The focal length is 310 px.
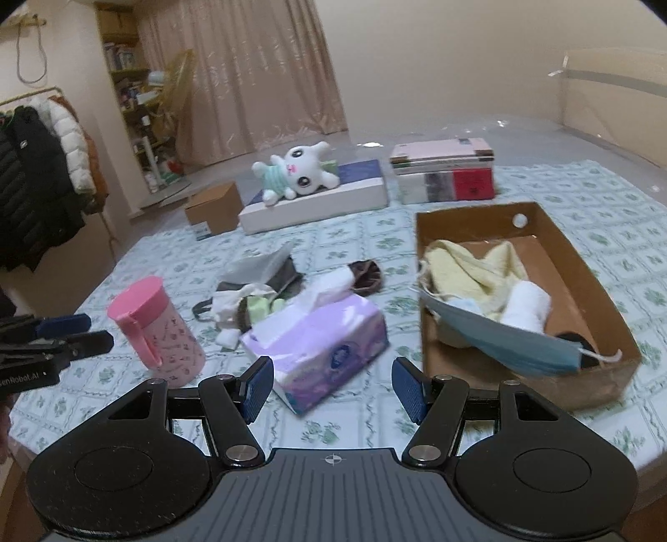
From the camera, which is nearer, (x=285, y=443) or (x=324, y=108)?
(x=285, y=443)

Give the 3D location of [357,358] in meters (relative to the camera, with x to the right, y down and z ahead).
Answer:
(0.027, 0.073, 0.324)

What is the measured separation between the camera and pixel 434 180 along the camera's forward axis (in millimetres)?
630

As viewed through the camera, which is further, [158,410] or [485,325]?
[485,325]

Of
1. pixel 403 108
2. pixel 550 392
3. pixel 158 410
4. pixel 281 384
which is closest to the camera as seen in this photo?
pixel 158 410

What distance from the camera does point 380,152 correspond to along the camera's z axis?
112.0 centimetres

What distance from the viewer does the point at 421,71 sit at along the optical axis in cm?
115.8

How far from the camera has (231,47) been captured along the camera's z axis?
5.453ft

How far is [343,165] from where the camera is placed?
0.87m

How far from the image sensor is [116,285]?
2.324 feet

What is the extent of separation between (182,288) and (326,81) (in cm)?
181.7

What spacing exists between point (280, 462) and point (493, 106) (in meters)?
1.69

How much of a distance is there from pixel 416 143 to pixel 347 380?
648 millimetres

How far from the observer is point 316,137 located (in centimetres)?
191.9

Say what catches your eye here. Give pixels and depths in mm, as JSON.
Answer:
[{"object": "cardboard box", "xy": [598, 289], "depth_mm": 248}]

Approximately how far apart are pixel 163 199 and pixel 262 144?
0.88 meters

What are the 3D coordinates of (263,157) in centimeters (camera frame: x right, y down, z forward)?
(-45.0, -85.8, 188.2)

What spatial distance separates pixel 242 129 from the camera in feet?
6.68
